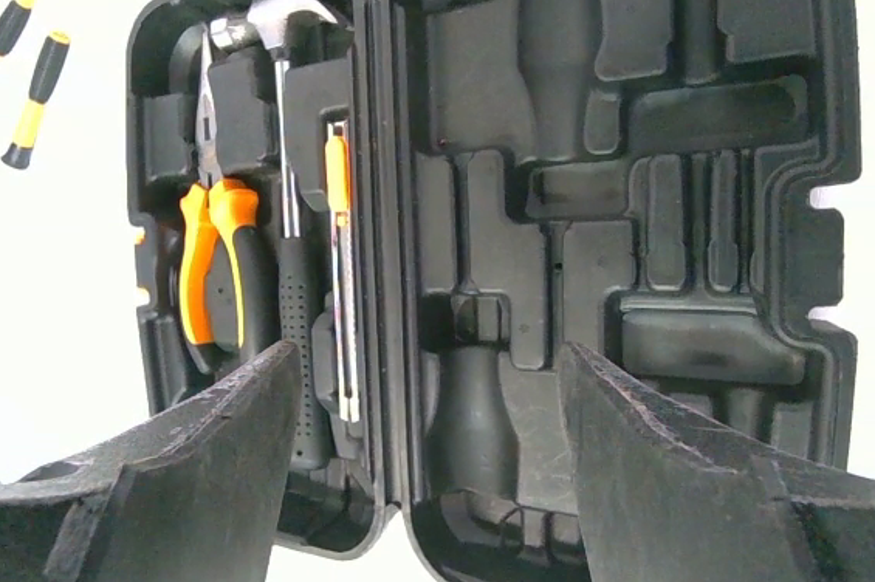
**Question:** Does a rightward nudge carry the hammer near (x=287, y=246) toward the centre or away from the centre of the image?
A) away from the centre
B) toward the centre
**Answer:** B

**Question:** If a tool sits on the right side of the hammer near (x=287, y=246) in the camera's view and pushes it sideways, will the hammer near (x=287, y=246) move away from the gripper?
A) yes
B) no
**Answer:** A

